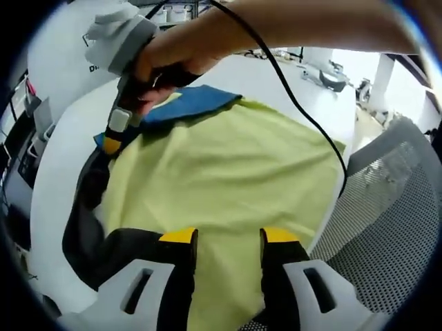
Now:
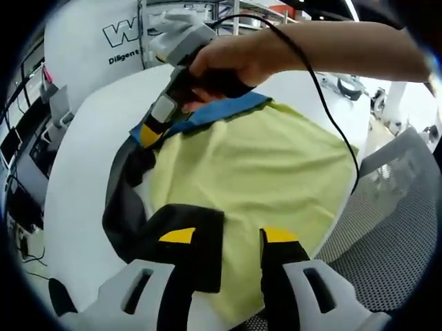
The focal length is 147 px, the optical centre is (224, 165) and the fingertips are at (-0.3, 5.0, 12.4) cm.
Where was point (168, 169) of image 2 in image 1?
[121, 187]
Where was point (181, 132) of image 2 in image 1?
[136, 141]
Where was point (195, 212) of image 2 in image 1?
[144, 238]
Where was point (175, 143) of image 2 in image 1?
[130, 155]
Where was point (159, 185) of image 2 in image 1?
[112, 205]
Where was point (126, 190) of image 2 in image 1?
[82, 213]
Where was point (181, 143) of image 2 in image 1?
[137, 155]
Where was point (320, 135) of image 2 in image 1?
[299, 132]
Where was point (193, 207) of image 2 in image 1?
[143, 232]
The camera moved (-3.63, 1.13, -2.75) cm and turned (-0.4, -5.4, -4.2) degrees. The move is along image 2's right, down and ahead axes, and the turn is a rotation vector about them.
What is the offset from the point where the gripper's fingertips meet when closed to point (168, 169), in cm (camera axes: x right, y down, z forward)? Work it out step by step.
Match in image 1: (121, 187)
Lens distortion: too large to triangulate
Estimated depth ≈ 17.5 cm
Right of the camera ≈ -7.1 cm
Down from the camera ≈ 0.6 cm
From the fingertips = (right, down, depth) - fingertips = (-7.1, 0.6, 17.5) - (-0.3, 5.0, 12.4) = (-6.8, -4.4, 5.1) cm
Between the fingers? no
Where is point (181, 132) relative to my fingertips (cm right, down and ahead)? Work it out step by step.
Match in image 1: (136, 141)
Lens distortion: too large to triangulate
Estimated depth ≈ 22.8 cm
Right of the camera ≈ -7.1 cm
Down from the camera ≈ -5.4 cm
From the fingertips = (right, down, depth) - fingertips = (-7.1, -5.4, 22.8) - (-0.3, 5.0, 12.4) = (-6.8, -10.4, 10.4) cm
Between the fingers? no
